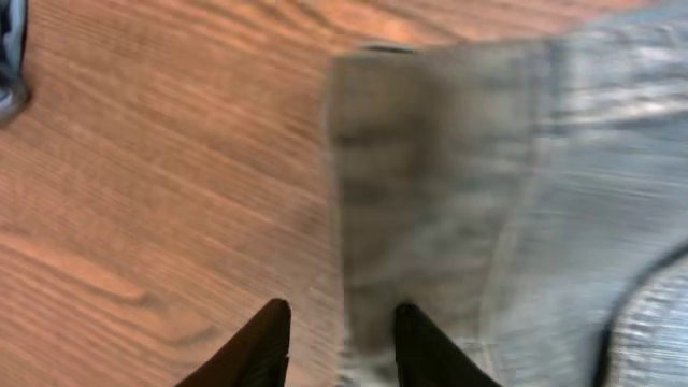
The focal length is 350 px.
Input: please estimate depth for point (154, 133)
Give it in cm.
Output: 16.3
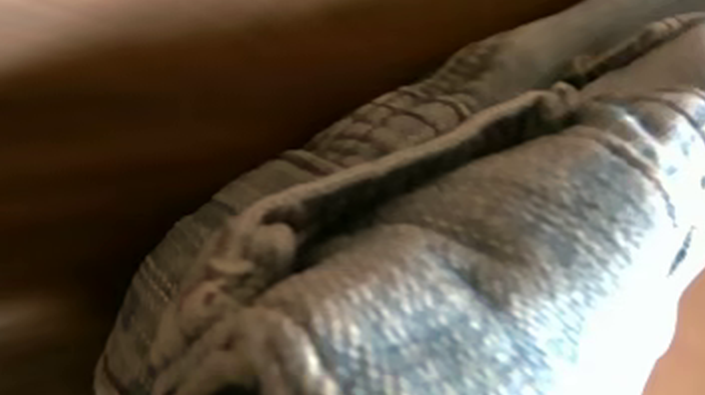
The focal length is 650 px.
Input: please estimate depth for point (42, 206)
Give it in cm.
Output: 6.6
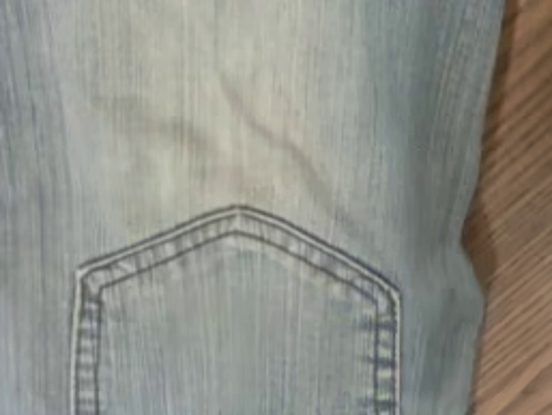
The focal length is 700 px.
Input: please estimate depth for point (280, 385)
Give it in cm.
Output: 27.8
